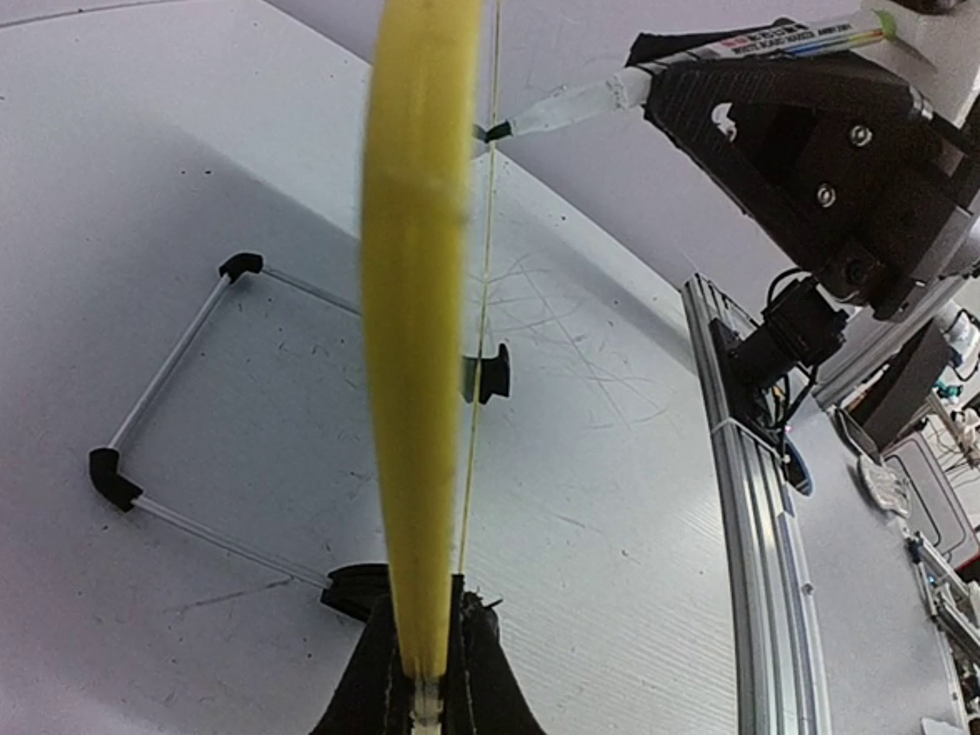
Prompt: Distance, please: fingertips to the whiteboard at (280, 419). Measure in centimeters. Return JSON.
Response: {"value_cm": 17.6}

